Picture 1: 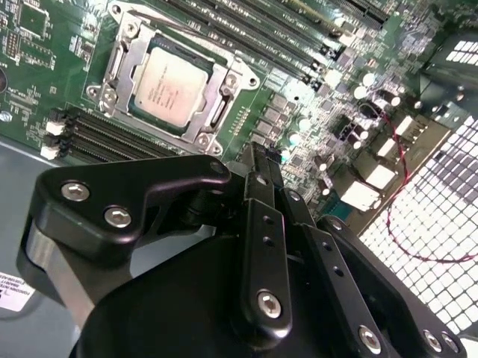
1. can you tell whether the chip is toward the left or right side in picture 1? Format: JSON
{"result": "left"}
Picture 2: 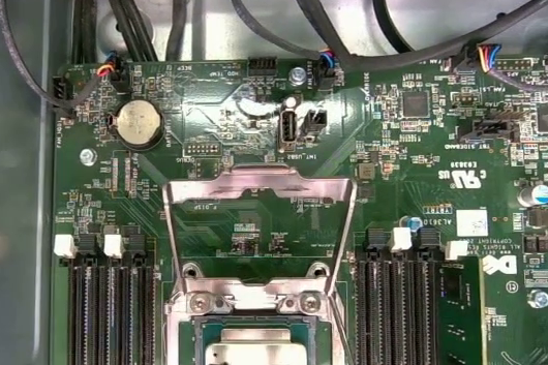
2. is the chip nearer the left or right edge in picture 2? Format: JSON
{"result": "right"}
